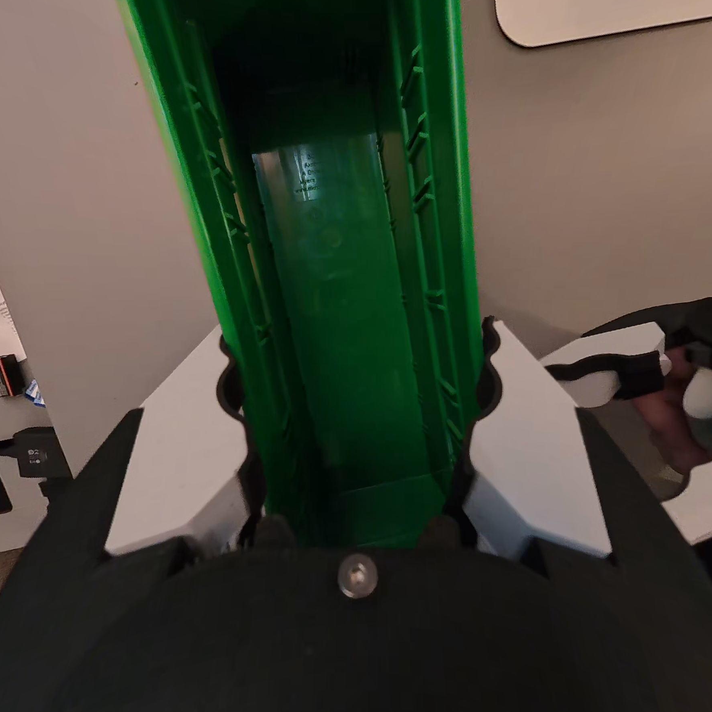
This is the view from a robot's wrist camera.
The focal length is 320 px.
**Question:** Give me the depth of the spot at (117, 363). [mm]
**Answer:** Around 294mm.

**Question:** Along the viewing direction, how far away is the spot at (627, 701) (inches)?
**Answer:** It's roughly 1.5in from the lens.

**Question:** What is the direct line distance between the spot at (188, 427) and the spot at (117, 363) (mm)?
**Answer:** 275mm or so.

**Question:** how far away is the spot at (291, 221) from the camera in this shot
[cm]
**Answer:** The spot at (291, 221) sits about 18.9cm away.

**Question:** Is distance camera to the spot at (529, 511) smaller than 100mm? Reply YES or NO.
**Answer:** YES

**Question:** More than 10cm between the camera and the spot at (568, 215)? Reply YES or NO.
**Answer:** YES

